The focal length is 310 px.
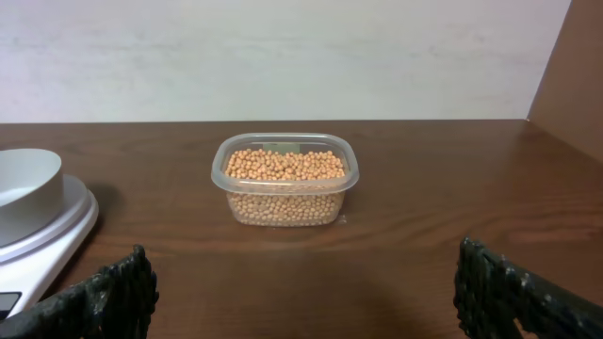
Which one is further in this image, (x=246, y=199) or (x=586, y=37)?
(x=586, y=37)

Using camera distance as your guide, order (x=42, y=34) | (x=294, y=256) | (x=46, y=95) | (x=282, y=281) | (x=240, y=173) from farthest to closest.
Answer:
(x=46, y=95) → (x=42, y=34) → (x=240, y=173) → (x=294, y=256) → (x=282, y=281)

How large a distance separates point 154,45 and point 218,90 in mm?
128

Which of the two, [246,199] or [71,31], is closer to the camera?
[246,199]

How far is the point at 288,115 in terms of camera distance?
0.611m

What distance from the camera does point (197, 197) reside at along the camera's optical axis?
39.5 cm

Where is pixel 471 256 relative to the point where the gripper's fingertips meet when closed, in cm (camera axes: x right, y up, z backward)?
(4.8, 1.0, 1.1)

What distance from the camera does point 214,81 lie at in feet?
1.846

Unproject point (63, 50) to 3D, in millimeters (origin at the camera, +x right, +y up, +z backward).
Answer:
(-397, 198, -511)

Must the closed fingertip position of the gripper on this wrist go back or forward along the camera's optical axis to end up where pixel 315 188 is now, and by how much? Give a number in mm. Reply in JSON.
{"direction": "forward", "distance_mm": 208}

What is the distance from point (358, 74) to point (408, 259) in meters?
0.381

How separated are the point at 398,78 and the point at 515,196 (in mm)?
298

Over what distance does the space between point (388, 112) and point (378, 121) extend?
0.032 meters

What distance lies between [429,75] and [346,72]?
164mm

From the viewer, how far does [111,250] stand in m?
0.319

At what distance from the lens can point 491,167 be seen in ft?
1.526

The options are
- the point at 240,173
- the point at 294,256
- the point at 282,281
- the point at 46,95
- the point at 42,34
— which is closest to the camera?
the point at 282,281

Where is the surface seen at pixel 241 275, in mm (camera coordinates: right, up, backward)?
(-55, -103, -293)

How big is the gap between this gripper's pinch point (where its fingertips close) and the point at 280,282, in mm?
206

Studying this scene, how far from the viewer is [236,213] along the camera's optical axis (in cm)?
34.1

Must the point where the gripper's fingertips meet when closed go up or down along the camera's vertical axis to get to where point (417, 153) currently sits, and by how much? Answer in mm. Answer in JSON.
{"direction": "up", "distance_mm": 59}

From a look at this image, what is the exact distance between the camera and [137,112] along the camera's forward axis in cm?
57.9

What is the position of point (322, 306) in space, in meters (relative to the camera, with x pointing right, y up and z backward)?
(0.021, -0.121, -0.265)

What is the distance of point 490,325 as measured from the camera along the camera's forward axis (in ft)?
0.243

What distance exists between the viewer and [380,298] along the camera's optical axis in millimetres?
271

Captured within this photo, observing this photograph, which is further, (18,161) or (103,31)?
(103,31)

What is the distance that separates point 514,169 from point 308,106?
36.2 cm
